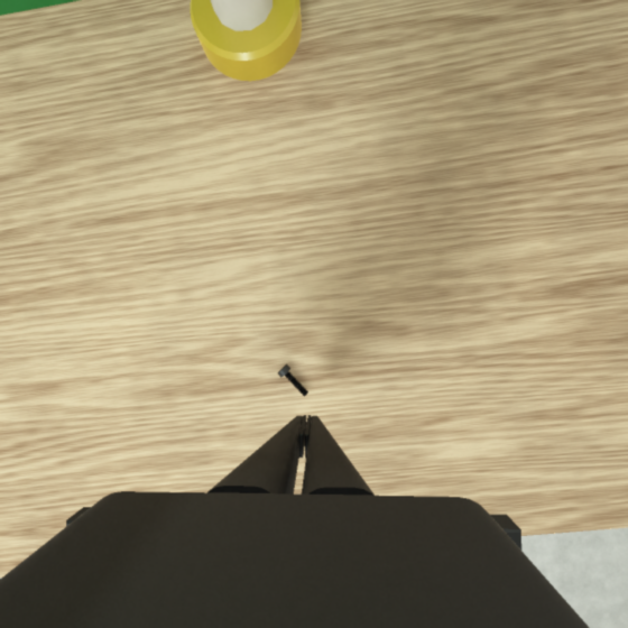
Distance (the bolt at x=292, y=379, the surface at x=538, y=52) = 13.5 in.
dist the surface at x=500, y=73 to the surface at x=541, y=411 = 11.2 in.
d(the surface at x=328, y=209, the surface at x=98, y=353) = 9.6 in.
